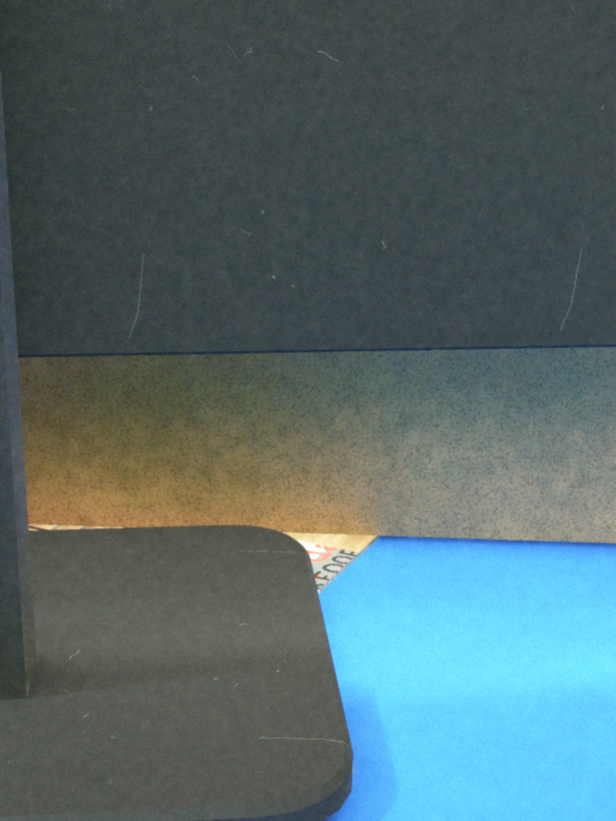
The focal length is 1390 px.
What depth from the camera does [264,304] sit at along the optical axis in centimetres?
36.4

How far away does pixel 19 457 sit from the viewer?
14.14 inches

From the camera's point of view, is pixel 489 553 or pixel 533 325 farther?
pixel 489 553

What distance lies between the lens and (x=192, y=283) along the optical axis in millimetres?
360

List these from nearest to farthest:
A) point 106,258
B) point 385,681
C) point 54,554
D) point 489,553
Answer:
point 106,258
point 385,681
point 54,554
point 489,553

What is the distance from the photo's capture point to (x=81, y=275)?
357 millimetres

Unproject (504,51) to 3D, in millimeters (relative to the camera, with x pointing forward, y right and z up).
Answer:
(349, 49, 90)

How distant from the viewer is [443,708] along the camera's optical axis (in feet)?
1.256

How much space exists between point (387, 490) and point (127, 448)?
0.093m

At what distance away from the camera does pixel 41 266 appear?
1.166ft

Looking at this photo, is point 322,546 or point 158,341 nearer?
point 158,341

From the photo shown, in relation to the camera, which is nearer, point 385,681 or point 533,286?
point 533,286

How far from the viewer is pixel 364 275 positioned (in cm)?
36.4

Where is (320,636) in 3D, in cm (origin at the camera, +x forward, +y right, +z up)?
(39.8, 0.4, -6.5)

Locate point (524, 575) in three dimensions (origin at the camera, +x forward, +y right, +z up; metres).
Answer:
(0.466, 0.072, -0.055)

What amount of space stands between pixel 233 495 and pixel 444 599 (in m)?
0.088

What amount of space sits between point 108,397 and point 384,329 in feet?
0.482

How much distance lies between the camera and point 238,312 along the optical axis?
1.193 feet

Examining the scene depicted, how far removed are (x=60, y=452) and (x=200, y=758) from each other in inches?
7.08

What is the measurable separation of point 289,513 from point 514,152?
18.0 cm

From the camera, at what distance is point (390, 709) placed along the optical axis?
382 mm

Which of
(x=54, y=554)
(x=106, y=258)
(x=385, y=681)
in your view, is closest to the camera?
(x=106, y=258)

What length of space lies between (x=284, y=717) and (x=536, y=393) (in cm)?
16.7
